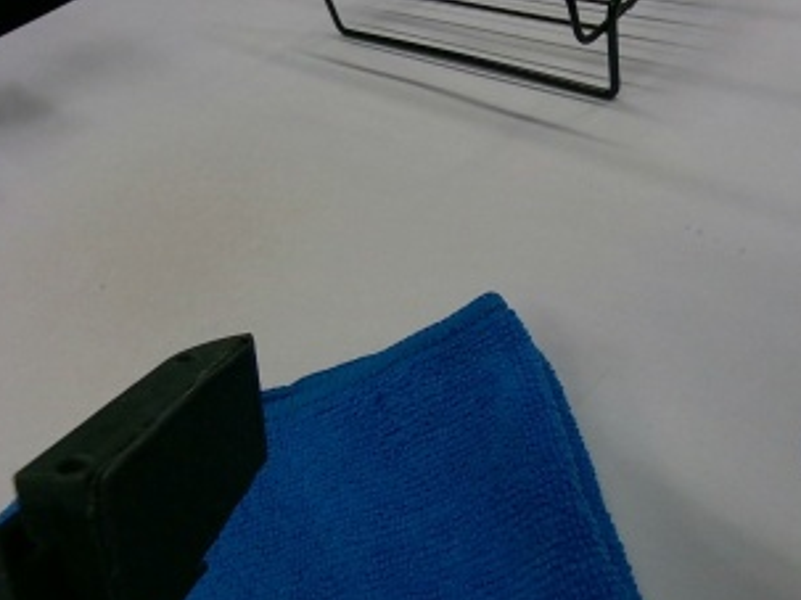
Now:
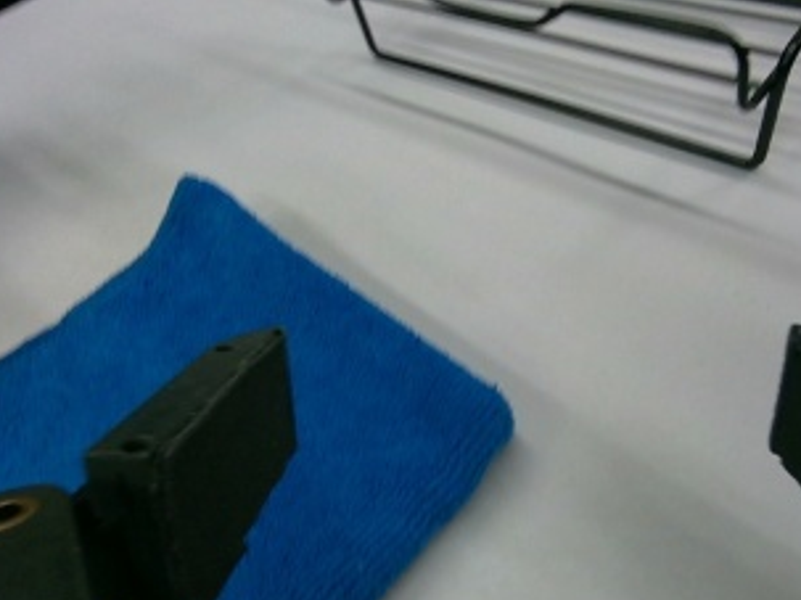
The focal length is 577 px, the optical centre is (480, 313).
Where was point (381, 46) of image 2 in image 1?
[346, 25]
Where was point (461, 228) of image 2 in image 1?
[387, 151]
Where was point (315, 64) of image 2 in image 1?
[294, 42]
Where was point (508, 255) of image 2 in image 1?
[419, 167]
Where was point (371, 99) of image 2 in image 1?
[334, 65]
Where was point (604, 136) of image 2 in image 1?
[507, 82]
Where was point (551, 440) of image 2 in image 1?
[426, 281]
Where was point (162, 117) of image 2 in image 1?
[169, 87]
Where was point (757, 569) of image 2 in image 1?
[551, 347]
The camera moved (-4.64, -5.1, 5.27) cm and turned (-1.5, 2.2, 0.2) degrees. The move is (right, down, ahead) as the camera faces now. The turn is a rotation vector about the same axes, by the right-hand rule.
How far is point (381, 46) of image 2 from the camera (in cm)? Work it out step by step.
Match in image 1: (346, 25)
Lens distortion: small
Without the rotation = (346, 25) rotated by (1.5, -2.2, -0.2) degrees = (319, 3)
Shift in x = 319 - 381 = -62 px
Pixels from centre = 319 - 480 = -161 px
Depth = (focal length · move right - pixels from centre · move ahead) / shift = (577 · (-4.64) - (-161) · 5.27) / (-62) = (-2677.28 - (-848.47)) / (-62) = -1828.81 / (-62) = 29.5 cm
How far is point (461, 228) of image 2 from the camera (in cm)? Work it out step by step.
Match in image 1: (387, 151)
Lens distortion: small
Without the rotation = (387, 151) rotated by (1.5, -2.2, -0.2) degrees = (363, 134)
Shift in x = 363 - 461 = -98 px
Pixels from centre = 363 - 480 = -117 px
Depth = (focal length · move right - pixels from centre · move ahead) / shift = (577 · (-4.64) - (-117) · 5.27) / (-98) = (-2677.28 - (-616.59)) / (-98) = -2060.69 / (-98) = 21.0 cm
